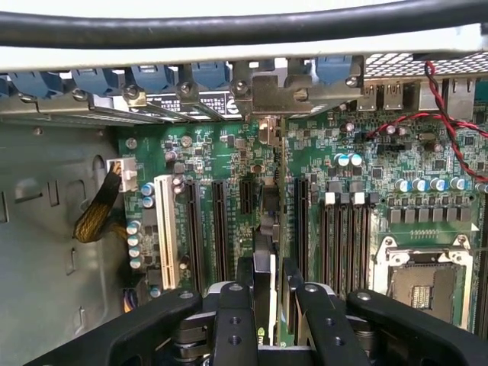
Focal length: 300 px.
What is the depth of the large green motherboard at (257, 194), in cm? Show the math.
Real span ≈ 26.5 cm
Endpoints: (137, 177), (482, 227)
Apparent span = sqrt((482 - 137)^2 + (227 - 177)^2) = 349 px
Depth = focal length * real span / apparent span = 300 * 26.5 / 349 = 22.8 cm
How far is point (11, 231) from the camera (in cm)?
13.4
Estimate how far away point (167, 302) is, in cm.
9.9
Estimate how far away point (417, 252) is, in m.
0.22
